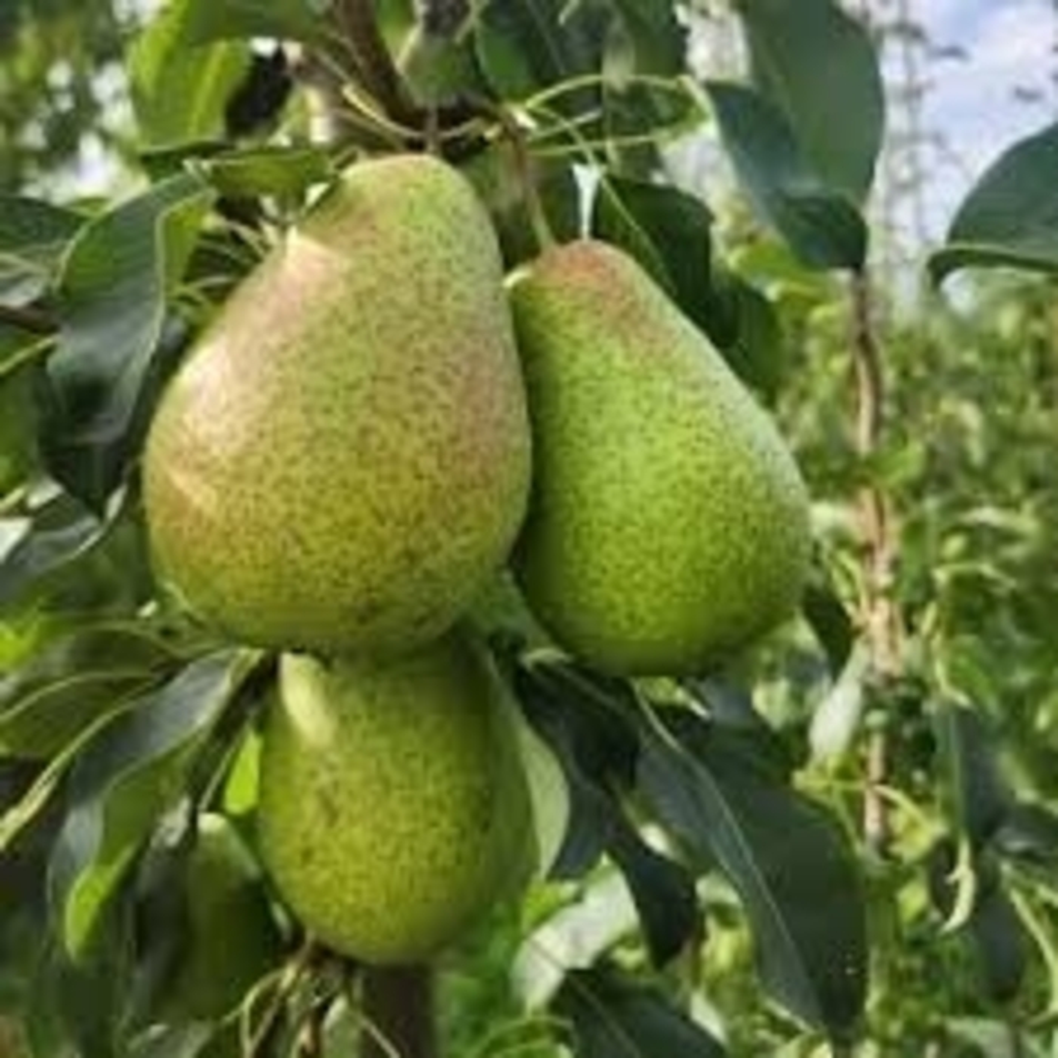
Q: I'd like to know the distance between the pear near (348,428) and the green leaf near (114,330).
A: The Euclidean distance from the pear near (348,428) to the green leaf near (114,330) measures 55mm.
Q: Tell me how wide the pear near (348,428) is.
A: A gripper closing on the pear near (348,428) needs an opening of about 74mm.
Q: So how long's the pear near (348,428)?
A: The physical length of the pear near (348,428) comes to roughly 105mm.
